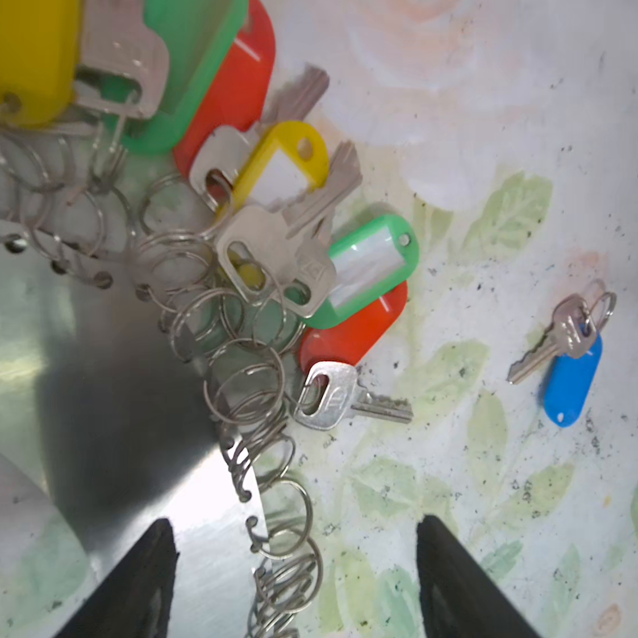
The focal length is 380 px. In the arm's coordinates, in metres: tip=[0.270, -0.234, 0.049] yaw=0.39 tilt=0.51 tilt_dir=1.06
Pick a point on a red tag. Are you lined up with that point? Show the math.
Red tag: pixel (340, 344)
Where the gripper would land: (251, 472)
Offset right in the image ≈ 0.032 m
Offset up in the image ≈ 0.038 m
Image right, in the arm's axes = (cos(yaw), sin(yaw)) = (cos(0.39), sin(0.39)) = (0.925, 0.380)
Image up, in the arm's axes = (-sin(yaw), cos(yaw)) = (-0.380, 0.925)
Move = offset right × image right + offset up × image up = 0.032 × (0.925, 0.380) + 0.038 × (-0.380, 0.925) = (0.015, 0.047) m
Target = tip + move = (0.270, -0.234) + (0.015, 0.047) = (0.285, -0.187) m
Length of the move = √(0.015² + 0.047²) = 0.049 m
Lined up (within 0.02 m)? 0.049 ≥ 0.02, so no
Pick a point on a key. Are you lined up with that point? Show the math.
Key: pixel (343, 399)
Where the gripper would land: (251, 472)
Offset right in the image ≈ 0.035 m
Offset up in the image ≈ 0.018 m
Image right, in the arm's axes = (cos(yaw), sin(yaw)) = (cos(0.39), sin(0.39)) = (0.925, 0.380)
Image up, in the arm's axes = (-sin(yaw), cos(yaw)) = (-0.380, 0.925)
Move = offset right × image right + offset up × image up = 0.035 × (0.925, 0.380) + 0.018 × (-0.380, 0.925) = (0.026, 0.030) m
Target = tip + move = (0.270, -0.234) + (0.026, 0.030) = (0.296, -0.204) m
Length of the move = √(0.026² + 0.030²) = 0.040 m
Lined up (within 0.02 m)? 0.040 ≥ 0.02, so no
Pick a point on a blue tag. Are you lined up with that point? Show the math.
Blue tag: pixel (571, 375)
Where the gripper would land: (251, 472)
Offset right in the image ≈ 0.156 m
Offset up in the image ≈ 0.013 m
Image right, in the arm's axes = (cos(yaw), sin(yaw)) = (cos(0.39), sin(0.39)) = (0.925, 0.380)
Image up, in the arm's axes = (-sin(yaw), cos(yaw)) = (-0.380, 0.925)
Move = offset right × image right + offset up × image up = 0.156 × (0.925, 0.380) + 0.013 × (-0.380, 0.925) = (0.139, 0.071) m
Target = tip + move = (0.270, -0.234) + (0.139, 0.071) = (0.409, -0.163) m
Length of the move = √(0.139² + 0.071²) = 0.156 m
Lined up (within 0.02 m)? 0.156 ≥ 0.02, so no
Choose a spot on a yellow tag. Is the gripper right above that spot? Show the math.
Yellow tag: pixel (11, 34)
Where the gripper would land: (251, 472)
Offset right in the image ≈ -0.052 m
Offset up in the image ≈ 0.108 m
Image right, in the arm's axes = (cos(yaw), sin(yaw)) = (cos(0.39), sin(0.39)) = (0.925, 0.380)
Image up, in the arm's axes = (-sin(yaw), cos(yaw)) = (-0.380, 0.925)
Move = offset right × image right + offset up × image up = -0.052 × (0.925, 0.380) + 0.108 × (-0.380, 0.925) = (-0.089, 0.080) m
Target = tip + move = (0.270, -0.234) + (-0.089, 0.080) = (0.181, -0.154) m
Length of the move = √((-0.089)² + 0.080²) = 0.120 m
Lined up (within 0.02 m)? 0.120 ≥ 0.02, so no
